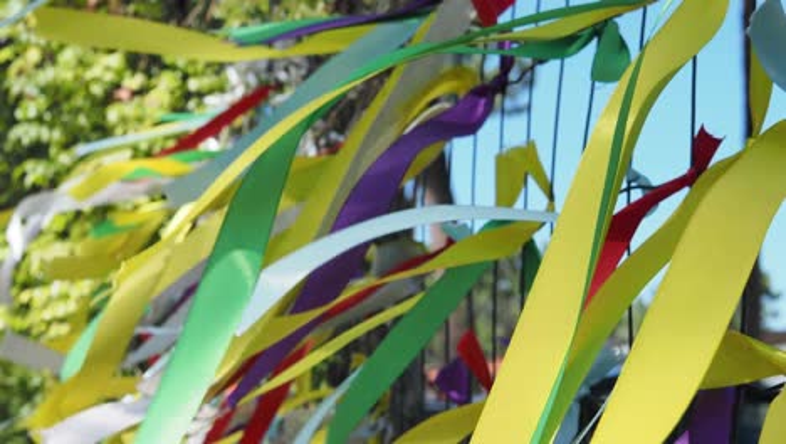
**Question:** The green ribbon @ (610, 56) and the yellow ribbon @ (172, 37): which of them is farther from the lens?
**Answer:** the yellow ribbon

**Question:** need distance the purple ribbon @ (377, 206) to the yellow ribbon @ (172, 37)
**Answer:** 1.0 ft

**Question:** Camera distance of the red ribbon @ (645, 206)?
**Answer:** 4.8 ft

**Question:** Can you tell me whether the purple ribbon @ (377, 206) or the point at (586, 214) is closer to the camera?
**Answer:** the point at (586, 214)

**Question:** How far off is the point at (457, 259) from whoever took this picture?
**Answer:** 5.3 ft

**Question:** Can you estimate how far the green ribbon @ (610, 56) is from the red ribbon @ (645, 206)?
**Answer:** 0.6 ft

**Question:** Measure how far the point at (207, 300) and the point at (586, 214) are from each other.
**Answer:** 1.0 ft

